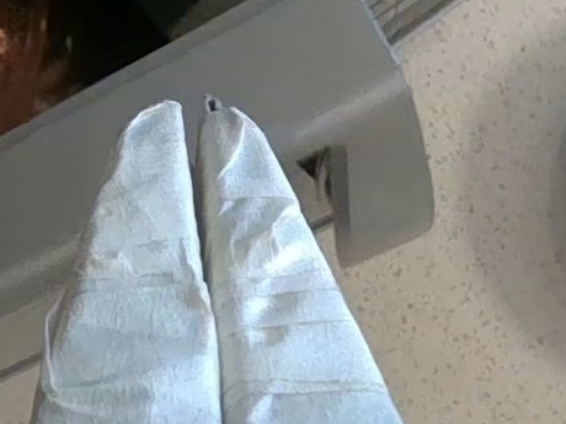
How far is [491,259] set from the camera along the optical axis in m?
0.426

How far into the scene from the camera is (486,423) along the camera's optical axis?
0.425m

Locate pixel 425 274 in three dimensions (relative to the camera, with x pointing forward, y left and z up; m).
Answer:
(0.430, -0.069, -0.032)

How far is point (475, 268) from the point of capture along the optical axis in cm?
42.7

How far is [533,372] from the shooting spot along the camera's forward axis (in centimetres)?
42.4

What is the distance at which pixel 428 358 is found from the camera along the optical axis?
428mm

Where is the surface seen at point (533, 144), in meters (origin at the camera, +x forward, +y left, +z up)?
(0.426, -0.121, 0.034)

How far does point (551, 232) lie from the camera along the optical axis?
1.394 feet

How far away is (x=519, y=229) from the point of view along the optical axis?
0.426 m

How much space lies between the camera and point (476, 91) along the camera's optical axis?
0.429m

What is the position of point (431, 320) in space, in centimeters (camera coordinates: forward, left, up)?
(42.8, -7.2, -5.4)

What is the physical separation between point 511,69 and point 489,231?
0.271ft

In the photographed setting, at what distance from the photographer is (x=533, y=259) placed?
0.425 metres
